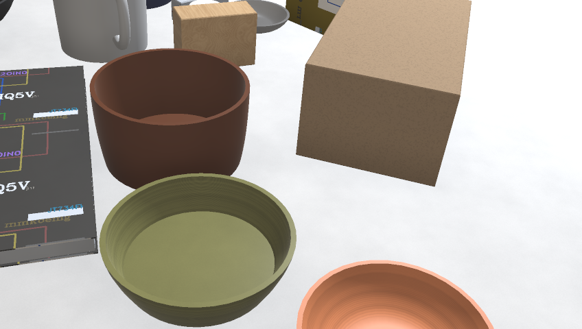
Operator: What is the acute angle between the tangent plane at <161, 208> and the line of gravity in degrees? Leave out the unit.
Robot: 23
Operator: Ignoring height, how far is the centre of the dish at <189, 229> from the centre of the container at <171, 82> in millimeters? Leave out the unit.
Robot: 132
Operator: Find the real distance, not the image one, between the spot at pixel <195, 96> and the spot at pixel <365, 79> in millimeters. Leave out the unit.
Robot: 159
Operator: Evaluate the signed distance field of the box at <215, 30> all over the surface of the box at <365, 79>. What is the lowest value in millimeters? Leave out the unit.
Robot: 84
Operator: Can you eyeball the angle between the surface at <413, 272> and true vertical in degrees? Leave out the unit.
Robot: 31
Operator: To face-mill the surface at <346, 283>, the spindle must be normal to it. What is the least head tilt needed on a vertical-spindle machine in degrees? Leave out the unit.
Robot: 53
